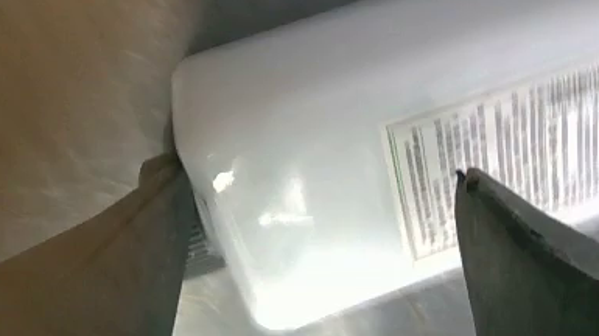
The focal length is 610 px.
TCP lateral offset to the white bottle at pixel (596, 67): 7 centimetres to the right
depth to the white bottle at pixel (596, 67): 16 centimetres
